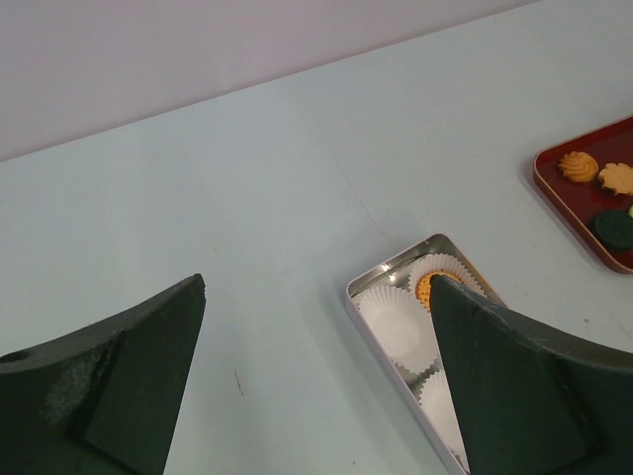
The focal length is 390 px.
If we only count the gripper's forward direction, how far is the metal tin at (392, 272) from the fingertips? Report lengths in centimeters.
Roughly 13.2 cm.
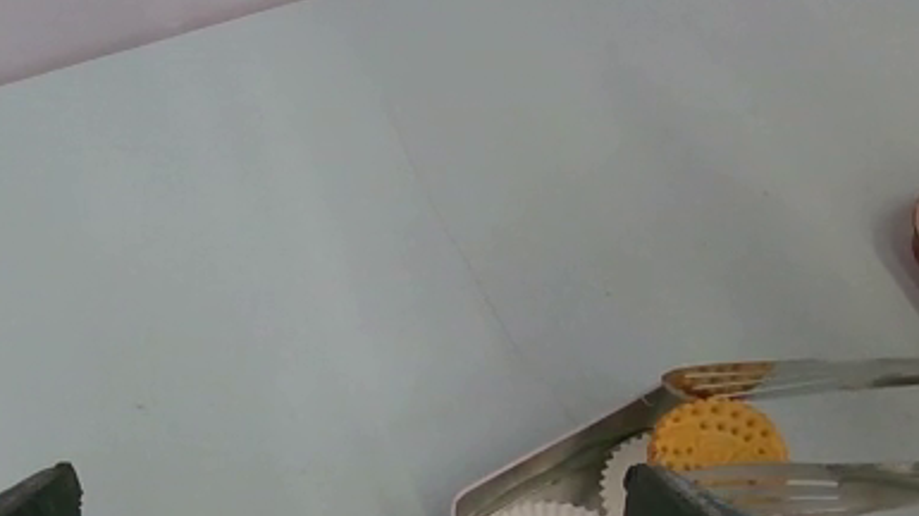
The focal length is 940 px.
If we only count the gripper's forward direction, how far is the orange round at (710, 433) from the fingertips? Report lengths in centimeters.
Roughly 11.7 cm.
